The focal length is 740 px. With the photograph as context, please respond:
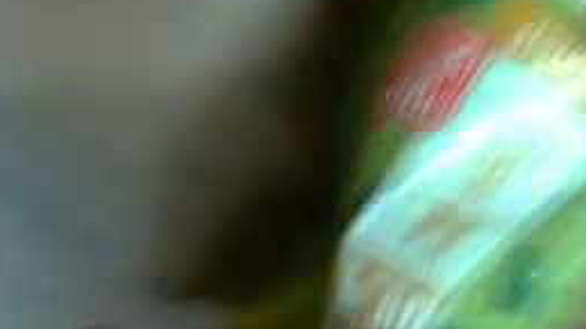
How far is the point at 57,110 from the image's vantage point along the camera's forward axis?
0.474ft

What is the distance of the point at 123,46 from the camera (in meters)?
0.143

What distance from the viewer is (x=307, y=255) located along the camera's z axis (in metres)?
0.170

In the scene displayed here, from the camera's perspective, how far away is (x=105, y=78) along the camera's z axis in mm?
145

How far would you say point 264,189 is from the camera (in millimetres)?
161

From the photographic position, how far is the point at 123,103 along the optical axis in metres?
0.147

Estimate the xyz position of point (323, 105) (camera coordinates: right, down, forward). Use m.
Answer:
(0.006, -0.013, 0.158)

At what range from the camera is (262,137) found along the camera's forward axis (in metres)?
0.157

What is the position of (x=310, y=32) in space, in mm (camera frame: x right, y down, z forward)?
(3, -27, 151)

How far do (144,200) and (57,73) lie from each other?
0.033 metres

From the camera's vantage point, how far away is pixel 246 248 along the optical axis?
6.51 inches

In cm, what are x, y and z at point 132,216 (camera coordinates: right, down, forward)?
(-3.4, 1.1, 15.6)

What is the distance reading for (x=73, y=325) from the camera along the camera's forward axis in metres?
0.162
